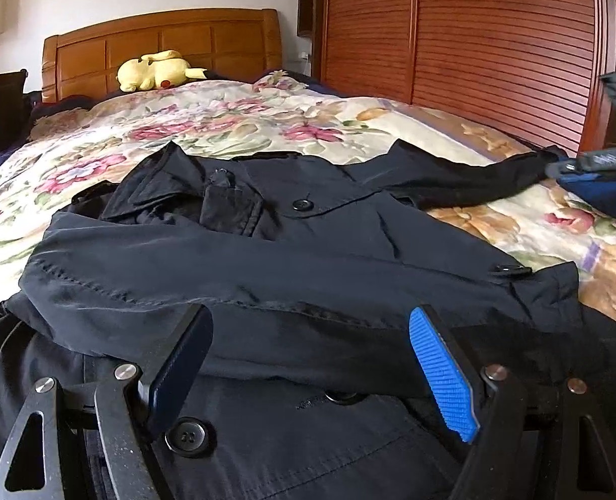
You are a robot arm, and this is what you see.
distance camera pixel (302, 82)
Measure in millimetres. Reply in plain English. The z-distance from the camera to pixel (302, 82) is 1325 mm.
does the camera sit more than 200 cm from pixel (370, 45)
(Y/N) N
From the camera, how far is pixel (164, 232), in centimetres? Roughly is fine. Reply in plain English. The z-distance from the camera to pixel (164, 232) is 26 cm.
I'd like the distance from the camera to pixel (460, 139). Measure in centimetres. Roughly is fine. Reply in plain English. Along the camera's viewing axis, pixel (460, 139) is 55 cm out.
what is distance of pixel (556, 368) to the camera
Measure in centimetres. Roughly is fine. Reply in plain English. Seen from the camera, pixel (556, 368) lies at a depth of 14 cm.
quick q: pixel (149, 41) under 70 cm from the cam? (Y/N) N
